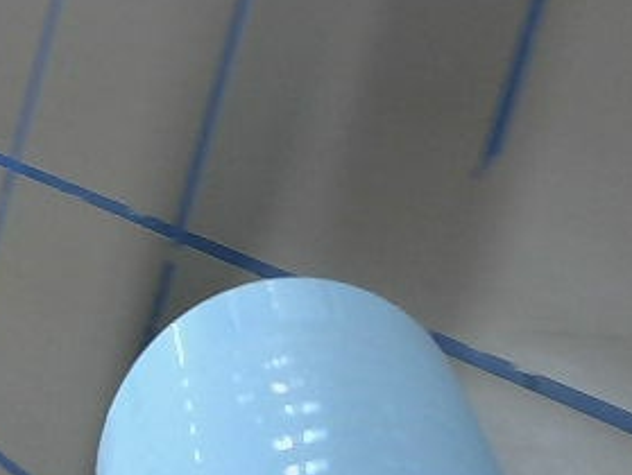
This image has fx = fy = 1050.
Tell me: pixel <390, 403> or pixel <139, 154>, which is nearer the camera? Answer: pixel <390, 403>
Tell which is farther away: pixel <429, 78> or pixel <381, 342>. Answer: pixel <429, 78>
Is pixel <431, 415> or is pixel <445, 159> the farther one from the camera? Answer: pixel <445, 159>
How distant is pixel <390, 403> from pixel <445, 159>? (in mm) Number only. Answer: 501
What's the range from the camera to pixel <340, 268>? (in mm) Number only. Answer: 683
